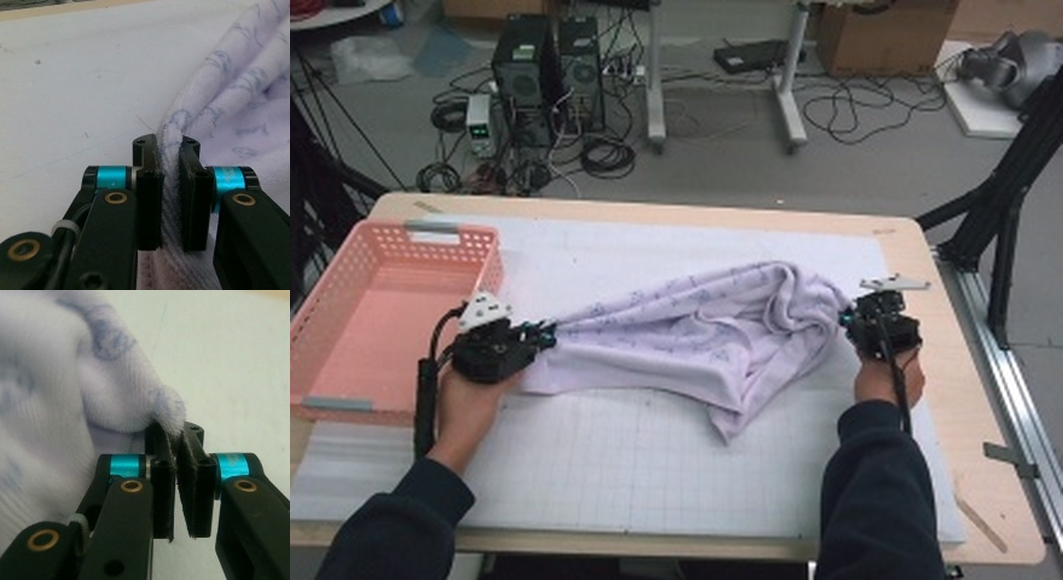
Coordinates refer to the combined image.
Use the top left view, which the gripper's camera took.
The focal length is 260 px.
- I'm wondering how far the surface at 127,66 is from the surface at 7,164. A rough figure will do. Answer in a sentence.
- My estimate is 14 cm.
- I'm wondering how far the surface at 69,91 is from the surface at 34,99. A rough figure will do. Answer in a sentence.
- My estimate is 3 cm.
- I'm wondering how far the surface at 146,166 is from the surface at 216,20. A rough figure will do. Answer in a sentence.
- My estimate is 32 cm.
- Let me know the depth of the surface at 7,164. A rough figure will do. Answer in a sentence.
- It's 16 cm away.
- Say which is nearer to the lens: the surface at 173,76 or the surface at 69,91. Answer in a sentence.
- It looks like the surface at 69,91 is nearer.
